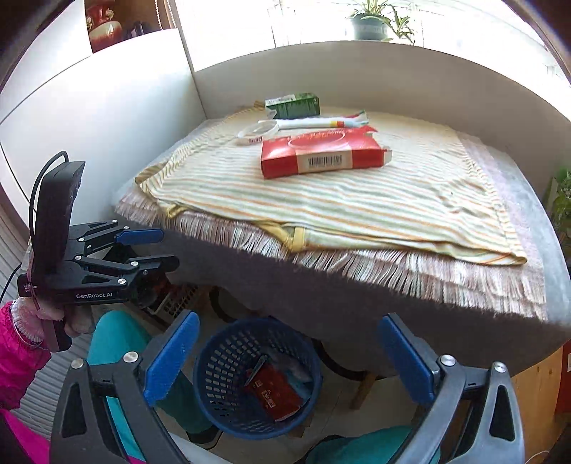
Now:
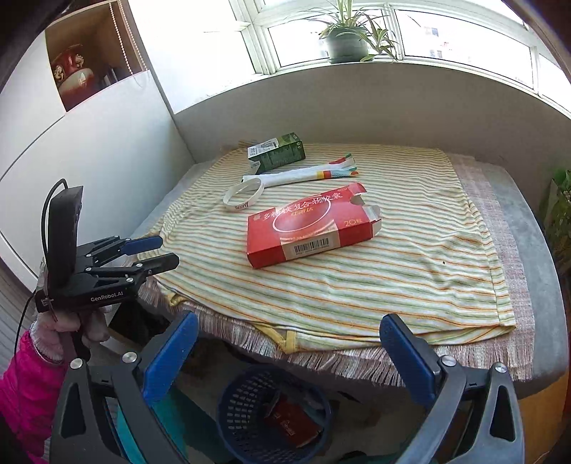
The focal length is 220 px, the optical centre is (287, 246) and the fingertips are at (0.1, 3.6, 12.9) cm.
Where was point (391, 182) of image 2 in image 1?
[401, 137]
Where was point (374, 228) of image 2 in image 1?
[384, 158]
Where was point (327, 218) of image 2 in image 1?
[342, 142]
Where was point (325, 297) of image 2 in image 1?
[338, 201]
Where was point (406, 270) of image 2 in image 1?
[416, 192]
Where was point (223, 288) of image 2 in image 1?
[229, 195]
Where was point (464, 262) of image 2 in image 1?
[471, 199]
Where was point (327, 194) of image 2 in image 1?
[341, 130]
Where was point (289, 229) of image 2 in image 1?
[305, 145]
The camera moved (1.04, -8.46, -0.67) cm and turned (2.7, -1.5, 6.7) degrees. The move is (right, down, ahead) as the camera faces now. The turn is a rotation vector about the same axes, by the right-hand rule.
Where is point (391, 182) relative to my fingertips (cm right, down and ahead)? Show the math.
Same point in image 1: (401, 137)
Lens distortion: too large to triangulate
Depth ≈ 29.6 cm
Right of the camera ≈ 15.8 cm
Down from the camera ≈ -9.7 cm
From the fingertips = (right, down, depth) - fingertips = (15.8, -9.7, 29.6) - (0.1, 3.6, 12.9) = (15.7, -13.3, 16.7) cm
If I closed now, would that point be between the fingertips? no
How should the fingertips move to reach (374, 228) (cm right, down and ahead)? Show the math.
Same point in image 1: (384, 158)
Lens distortion: too large to triangulate
Depth ≈ 22.9 cm
Right of the camera ≈ 9.6 cm
Down from the camera ≈ -1.9 cm
From the fingertips = (right, down, depth) - fingertips = (9.6, -1.9, 22.9) - (0.1, 3.6, 12.9) = (9.5, -5.5, 10.0) cm
If I closed now, would that point be between the fingertips? no
